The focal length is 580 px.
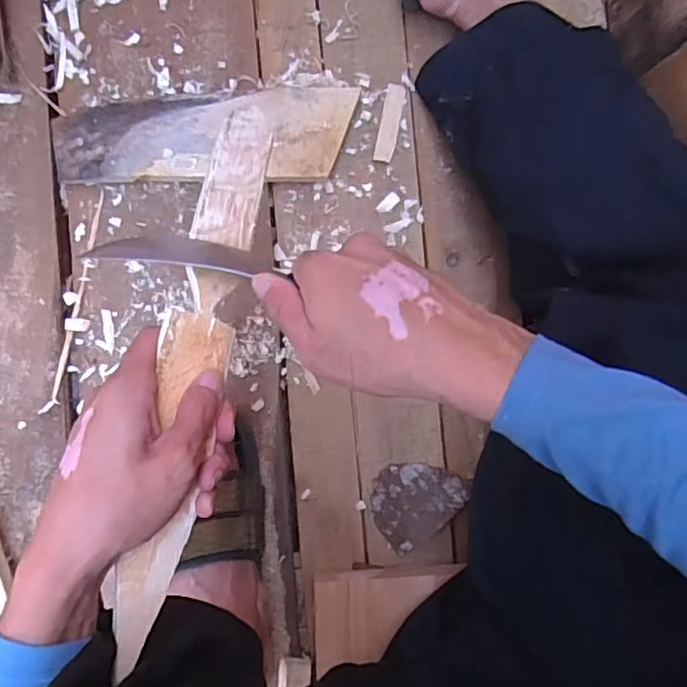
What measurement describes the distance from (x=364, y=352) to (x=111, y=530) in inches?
6.04

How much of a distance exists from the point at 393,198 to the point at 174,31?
269 millimetres

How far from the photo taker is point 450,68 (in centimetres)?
55.6

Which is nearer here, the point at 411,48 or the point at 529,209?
the point at 529,209

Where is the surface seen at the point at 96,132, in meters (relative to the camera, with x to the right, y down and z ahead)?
(-0.230, -0.196, 0.544)

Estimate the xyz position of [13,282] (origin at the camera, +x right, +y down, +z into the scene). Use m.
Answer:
(-0.307, -0.056, 0.544)

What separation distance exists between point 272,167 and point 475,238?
215mm

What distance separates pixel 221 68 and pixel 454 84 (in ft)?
0.749

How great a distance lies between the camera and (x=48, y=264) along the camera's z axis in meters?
0.550

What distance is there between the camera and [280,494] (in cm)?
56.2

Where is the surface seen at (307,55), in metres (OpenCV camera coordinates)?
(-0.037, -0.292, 0.593)

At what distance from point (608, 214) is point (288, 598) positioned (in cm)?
44.2

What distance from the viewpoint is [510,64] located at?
52.8cm

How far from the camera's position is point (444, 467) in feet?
1.890

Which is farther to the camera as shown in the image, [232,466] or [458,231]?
[458,231]

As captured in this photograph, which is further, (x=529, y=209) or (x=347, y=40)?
(x=347, y=40)

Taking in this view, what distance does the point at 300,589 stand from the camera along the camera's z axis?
56.9 cm

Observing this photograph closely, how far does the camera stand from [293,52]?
591 mm

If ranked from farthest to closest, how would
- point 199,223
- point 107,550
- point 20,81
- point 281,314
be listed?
point 20,81
point 199,223
point 281,314
point 107,550

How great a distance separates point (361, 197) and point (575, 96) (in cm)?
20.9

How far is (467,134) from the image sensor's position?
54.2 cm

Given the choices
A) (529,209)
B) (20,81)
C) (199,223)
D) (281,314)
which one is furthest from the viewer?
(20,81)

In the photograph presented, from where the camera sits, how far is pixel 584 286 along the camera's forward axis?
457 mm
